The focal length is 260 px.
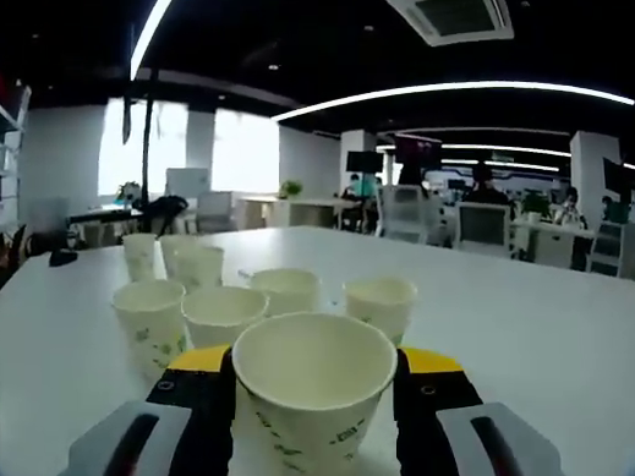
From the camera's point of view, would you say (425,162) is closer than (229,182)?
Yes

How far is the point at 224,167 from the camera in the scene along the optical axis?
5166 millimetres

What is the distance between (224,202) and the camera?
305.4 cm

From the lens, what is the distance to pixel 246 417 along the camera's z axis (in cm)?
15.9

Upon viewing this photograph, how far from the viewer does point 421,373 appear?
0.086 meters

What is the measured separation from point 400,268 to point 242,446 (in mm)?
518

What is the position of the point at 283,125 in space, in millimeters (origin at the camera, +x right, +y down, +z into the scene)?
(-827, -2757, 5897)

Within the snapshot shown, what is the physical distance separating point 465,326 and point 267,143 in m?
6.133

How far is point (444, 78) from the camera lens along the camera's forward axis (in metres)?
2.866

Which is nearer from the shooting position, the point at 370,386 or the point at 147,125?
the point at 370,386

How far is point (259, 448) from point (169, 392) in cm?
11.5

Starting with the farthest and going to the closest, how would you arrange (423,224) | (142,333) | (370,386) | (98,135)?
(98,135) > (423,224) > (142,333) > (370,386)

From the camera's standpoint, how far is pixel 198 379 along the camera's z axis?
0.246ft

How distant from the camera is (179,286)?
8.30 inches

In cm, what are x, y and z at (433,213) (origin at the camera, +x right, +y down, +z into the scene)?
(102.4, -21.2, 211.9)

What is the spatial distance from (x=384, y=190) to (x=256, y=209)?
11.377ft

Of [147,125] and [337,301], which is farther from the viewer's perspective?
[147,125]

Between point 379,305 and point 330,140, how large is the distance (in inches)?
288.56

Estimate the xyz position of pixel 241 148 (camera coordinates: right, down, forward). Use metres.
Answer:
(-1.684, -1.993, 5.375)

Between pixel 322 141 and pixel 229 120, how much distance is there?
2.686 meters

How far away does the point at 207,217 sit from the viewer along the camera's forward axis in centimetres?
294.3

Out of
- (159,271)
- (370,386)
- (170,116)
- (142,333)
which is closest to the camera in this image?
(370,386)

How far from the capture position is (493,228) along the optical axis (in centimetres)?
154.6
